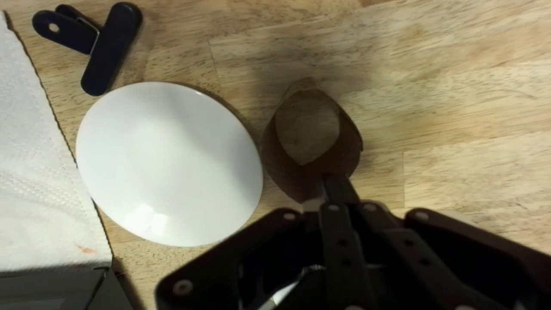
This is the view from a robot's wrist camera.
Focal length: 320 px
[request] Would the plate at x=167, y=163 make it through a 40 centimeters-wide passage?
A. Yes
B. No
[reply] A
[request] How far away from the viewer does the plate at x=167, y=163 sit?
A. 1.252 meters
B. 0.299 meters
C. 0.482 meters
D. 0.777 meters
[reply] B
